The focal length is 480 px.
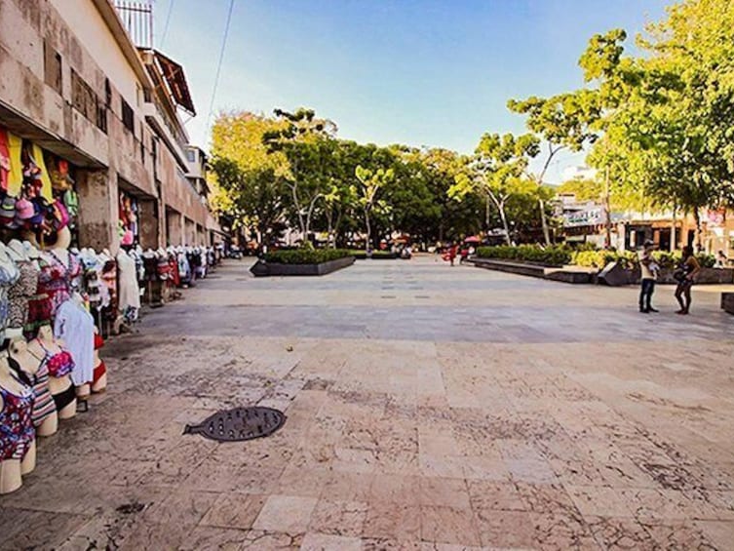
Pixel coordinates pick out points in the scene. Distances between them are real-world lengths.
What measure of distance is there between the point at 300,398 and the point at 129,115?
25.2 ft

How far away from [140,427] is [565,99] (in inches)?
776

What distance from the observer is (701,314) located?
9.94 metres

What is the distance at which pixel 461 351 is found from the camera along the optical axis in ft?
21.4

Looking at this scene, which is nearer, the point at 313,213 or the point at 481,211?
the point at 313,213

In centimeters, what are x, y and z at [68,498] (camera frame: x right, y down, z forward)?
(-174, 130, 272)

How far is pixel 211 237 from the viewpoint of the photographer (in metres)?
35.1

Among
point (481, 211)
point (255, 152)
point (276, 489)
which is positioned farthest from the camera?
point (481, 211)

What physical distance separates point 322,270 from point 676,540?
1924cm

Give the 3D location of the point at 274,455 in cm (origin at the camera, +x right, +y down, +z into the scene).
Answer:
(-64, 125, 329)

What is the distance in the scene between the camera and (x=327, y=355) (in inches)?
245

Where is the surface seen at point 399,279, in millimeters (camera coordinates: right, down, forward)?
(1269, 153, 19110)

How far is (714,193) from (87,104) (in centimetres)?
2236

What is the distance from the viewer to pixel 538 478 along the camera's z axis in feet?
9.96

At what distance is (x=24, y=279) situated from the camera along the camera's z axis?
367 cm

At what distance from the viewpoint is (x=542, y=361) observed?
601 cm

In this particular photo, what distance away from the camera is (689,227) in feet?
129

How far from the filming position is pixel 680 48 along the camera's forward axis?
18.1 m

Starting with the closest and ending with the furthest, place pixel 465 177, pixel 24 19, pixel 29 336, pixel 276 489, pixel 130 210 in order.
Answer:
pixel 276 489
pixel 29 336
pixel 24 19
pixel 130 210
pixel 465 177

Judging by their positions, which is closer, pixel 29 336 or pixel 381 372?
pixel 29 336

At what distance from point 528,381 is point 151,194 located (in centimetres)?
971

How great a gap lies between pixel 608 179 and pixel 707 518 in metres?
18.5

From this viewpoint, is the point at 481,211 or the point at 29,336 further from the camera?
the point at 481,211
